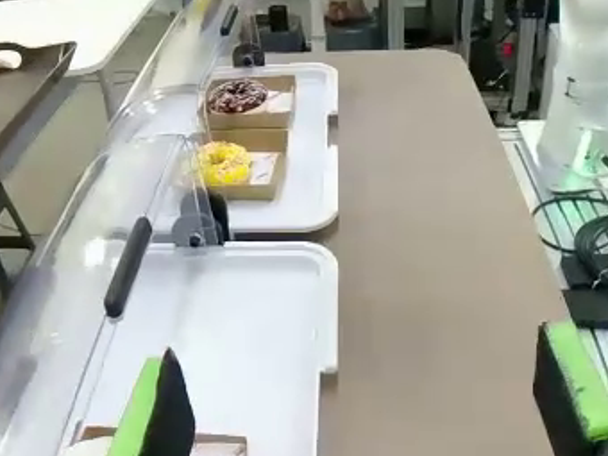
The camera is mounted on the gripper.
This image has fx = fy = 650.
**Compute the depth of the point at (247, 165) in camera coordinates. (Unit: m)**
0.85 metres

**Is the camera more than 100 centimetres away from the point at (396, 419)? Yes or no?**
no

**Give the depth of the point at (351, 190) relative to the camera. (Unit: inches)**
33 inches

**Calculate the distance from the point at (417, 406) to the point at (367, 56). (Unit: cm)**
77 centimetres

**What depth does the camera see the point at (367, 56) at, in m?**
1.17 metres

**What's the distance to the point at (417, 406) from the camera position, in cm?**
57 centimetres

